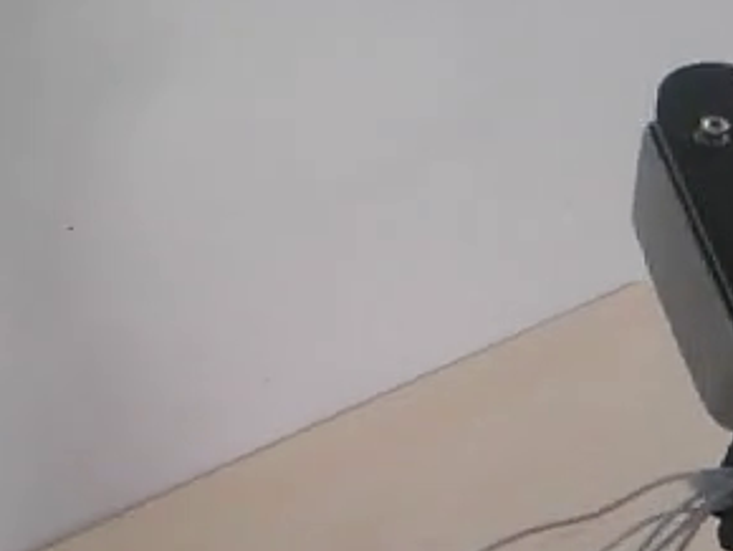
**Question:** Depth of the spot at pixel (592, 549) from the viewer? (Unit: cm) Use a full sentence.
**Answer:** The spot at pixel (592, 549) lies at roughly 60.5 centimetres from the camera.

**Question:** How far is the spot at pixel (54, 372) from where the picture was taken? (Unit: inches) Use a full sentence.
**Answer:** Along the camera's viewing axis, the spot at pixel (54, 372) is 21.8 inches out.

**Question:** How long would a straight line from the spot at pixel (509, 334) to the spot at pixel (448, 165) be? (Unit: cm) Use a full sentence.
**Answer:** The estimated distance from the spot at pixel (448, 165) to the spot at pixel (509, 334) is 14.3 centimetres.

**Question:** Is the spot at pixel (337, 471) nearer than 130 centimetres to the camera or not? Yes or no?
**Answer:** yes

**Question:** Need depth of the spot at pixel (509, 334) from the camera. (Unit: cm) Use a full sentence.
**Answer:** In this image, the depth of the spot at pixel (509, 334) is roughly 74.8 centimetres.

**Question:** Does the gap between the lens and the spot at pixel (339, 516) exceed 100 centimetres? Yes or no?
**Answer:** no

